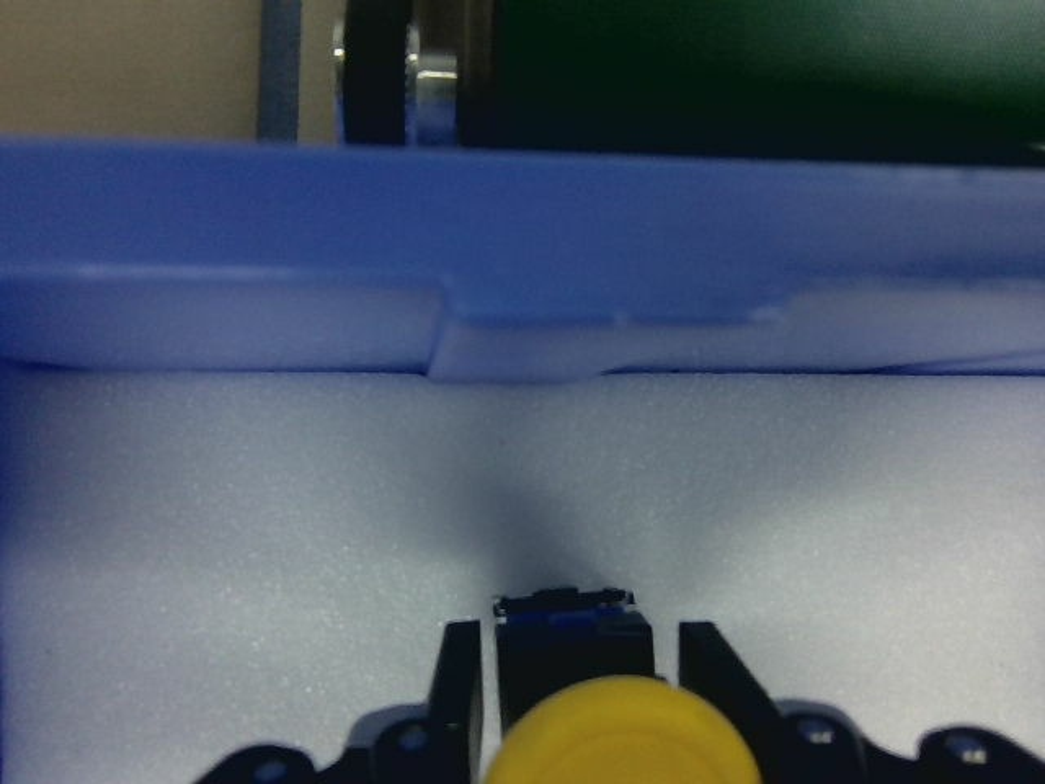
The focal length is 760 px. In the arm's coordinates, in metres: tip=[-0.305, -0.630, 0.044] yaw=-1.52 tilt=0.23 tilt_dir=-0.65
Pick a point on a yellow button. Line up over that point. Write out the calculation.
Yellow button: at (622, 727)
Where the gripper would land: (581, 665)
Offset right in the picture ≈ -0.004 m
Offset up in the picture ≈ 0.005 m, after correcting for the viewing angle (in raw pixels, the point is below the landing spot)
Picture right, in the arm's axes = (cos(yaw), sin(yaw)) = (cos(-1.52), sin(-1.52)) = (0.051, -0.999)
Picture up, in the arm's axes = (-sin(yaw), cos(yaw)) = (0.999, 0.051)
Move = offset right × picture right + offset up × picture up = -0.004 × (0.051, -0.999) + 0.005 × (0.999, 0.051) = (0.005, 0.004) m
Goal = tip + move = (-0.305, -0.630) + (0.005, 0.004) = (-0.300, -0.626) m
Distance to move = √(0.005² + 0.004²) = 0.006 m
Lined up already (within 0.02 m)? 0.006 < 0.02, so yes
